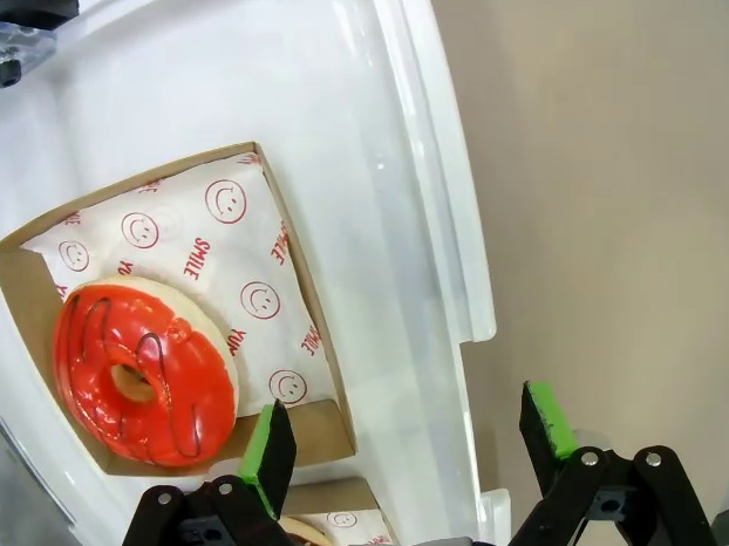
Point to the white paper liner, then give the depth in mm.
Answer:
(246, 243), 169 mm

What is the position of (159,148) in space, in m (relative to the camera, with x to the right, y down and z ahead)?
(-0.084, -0.051, 0.155)

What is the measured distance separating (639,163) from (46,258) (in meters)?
0.292

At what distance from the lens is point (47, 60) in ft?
0.422

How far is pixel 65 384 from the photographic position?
15.2cm

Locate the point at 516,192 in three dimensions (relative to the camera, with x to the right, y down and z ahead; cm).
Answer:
(6.5, -3.4, 17.2)

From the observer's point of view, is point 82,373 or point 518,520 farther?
point 518,520

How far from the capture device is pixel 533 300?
0.187m

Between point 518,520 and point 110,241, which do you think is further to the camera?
point 518,520

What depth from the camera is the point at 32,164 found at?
15.4 cm

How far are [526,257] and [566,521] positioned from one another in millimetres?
131

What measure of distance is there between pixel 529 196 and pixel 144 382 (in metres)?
0.191

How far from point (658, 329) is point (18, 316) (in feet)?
1.082

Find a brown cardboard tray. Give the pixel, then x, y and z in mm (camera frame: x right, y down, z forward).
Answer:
(314, 424), at (-23, 70, 187)

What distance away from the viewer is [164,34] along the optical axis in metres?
0.136

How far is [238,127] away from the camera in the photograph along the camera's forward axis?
0.154 metres

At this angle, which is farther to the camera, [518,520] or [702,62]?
[518,520]

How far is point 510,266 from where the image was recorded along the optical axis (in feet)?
0.597

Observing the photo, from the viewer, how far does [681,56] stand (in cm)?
14.9

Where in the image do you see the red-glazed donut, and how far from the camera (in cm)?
(145, 373), 15.1 cm
